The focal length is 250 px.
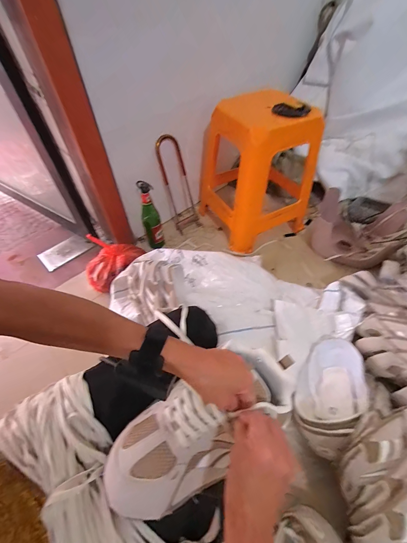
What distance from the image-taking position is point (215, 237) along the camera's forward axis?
1.07 m

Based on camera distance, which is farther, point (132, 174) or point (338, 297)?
point (132, 174)

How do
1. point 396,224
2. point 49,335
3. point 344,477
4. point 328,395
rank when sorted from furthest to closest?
1. point 396,224
2. point 328,395
3. point 344,477
4. point 49,335

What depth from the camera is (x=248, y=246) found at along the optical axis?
0.98m

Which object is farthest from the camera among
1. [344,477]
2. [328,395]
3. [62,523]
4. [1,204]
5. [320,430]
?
[1,204]

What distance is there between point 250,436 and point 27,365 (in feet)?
2.68

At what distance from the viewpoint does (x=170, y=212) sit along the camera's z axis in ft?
4.06

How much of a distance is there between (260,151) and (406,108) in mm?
784

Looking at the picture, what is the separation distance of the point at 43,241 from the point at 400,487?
4.359 feet

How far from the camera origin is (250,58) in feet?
3.49

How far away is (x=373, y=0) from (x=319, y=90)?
0.30 meters

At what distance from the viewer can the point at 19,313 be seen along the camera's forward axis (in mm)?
219

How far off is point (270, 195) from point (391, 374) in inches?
33.70

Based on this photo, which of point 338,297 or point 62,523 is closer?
point 62,523

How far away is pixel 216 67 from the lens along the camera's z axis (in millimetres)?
891

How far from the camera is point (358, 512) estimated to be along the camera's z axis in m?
0.44

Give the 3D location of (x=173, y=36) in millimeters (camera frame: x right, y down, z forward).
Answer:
(-69, -538, 571)

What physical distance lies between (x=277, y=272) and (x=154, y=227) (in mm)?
496

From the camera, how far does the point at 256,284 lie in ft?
2.69

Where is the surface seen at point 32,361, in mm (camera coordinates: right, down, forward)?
(-547, 288, 796)

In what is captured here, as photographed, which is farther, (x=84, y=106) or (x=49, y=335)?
(x=84, y=106)

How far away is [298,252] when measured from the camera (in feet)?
3.32

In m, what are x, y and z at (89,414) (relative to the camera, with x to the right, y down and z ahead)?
(-0.157, 0.197, 0.344)
